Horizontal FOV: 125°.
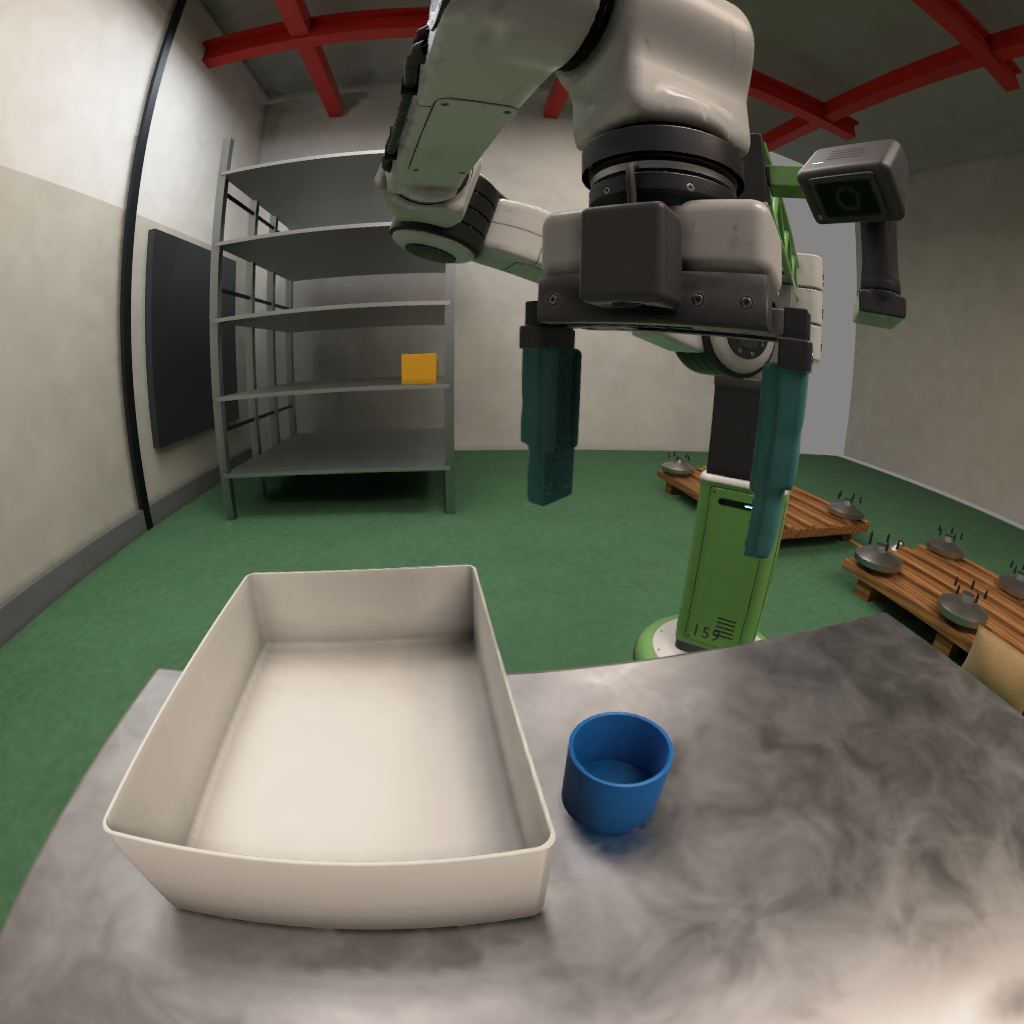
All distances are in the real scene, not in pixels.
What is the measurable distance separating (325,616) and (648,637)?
2.900ft

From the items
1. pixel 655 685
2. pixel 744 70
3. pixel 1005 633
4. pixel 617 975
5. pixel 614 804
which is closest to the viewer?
pixel 744 70

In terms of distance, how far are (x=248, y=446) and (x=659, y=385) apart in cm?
549.5

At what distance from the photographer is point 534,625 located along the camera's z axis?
2.094 meters

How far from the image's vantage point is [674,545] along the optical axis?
119.08 inches

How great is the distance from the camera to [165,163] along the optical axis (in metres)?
2.485

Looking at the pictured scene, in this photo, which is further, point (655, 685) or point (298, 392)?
point (298, 392)

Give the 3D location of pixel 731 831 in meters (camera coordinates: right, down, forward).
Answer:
(0.155, 0.225, 0.253)

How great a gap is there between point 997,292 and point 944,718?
24.889ft

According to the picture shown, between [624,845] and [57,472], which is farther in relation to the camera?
[57,472]

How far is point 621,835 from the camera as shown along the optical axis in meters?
0.262

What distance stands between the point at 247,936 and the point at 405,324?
5.100m

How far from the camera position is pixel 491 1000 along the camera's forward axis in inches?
5.92

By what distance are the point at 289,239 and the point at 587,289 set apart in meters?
3.710

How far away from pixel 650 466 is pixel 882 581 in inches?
135.83

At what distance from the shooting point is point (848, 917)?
0.529 feet

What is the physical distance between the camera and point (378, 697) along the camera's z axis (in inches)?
15.53

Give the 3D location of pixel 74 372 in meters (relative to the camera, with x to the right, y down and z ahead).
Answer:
(-2.906, -0.927, 2.059)

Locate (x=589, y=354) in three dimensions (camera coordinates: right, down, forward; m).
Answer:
(1.000, -2.033, 5.781)

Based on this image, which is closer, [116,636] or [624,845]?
[624,845]

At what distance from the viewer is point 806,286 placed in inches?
34.90

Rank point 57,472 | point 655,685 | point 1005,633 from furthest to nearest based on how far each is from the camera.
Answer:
point 57,472 → point 1005,633 → point 655,685

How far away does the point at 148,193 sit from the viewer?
2405 mm
